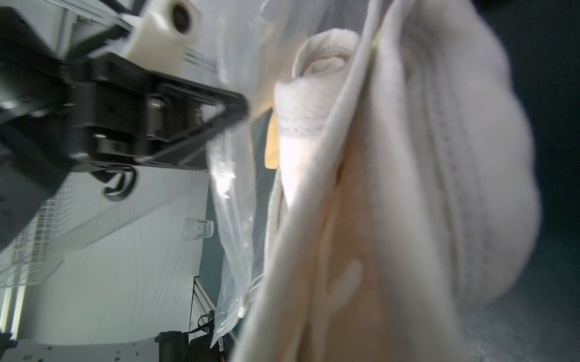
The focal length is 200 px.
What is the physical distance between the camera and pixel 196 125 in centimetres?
15.3

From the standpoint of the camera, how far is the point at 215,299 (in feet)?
1.76

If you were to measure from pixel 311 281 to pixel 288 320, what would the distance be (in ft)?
0.05

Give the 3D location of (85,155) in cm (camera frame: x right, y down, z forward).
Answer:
(-12.7, -1.4, 12.6)

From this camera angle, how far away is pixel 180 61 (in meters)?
0.16

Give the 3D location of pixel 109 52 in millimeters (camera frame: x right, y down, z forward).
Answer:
(-118, -77, 132)

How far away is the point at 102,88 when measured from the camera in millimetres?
128

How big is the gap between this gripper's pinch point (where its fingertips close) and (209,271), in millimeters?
595

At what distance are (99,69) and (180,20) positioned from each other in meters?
0.07

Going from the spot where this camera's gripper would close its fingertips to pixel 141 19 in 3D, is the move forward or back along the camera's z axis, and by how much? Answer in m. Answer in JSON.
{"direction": "forward", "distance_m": 0.055}

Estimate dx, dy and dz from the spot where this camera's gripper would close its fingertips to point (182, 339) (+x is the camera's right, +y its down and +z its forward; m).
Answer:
(-0.230, 0.269, 0.338)

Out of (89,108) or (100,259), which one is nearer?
(89,108)

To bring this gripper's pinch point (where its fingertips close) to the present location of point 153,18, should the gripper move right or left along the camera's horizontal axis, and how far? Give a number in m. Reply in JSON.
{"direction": "left", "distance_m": 0.101}

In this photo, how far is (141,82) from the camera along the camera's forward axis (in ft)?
0.47

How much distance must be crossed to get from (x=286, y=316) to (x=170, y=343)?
49.7 centimetres

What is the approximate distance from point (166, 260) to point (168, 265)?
0.056 feet

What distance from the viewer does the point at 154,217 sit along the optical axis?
63.8cm

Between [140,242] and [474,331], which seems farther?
[140,242]

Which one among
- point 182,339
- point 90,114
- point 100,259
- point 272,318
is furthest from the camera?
point 100,259

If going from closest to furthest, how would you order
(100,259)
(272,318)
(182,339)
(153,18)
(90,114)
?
1. (272,318)
2. (90,114)
3. (153,18)
4. (182,339)
5. (100,259)

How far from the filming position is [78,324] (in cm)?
53.2

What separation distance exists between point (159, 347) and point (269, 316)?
49.2 centimetres

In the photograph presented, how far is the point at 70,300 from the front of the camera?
0.52m

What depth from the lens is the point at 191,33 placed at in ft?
0.53

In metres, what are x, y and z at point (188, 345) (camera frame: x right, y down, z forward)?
(-0.218, 0.331, 0.431)

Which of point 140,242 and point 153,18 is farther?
point 140,242
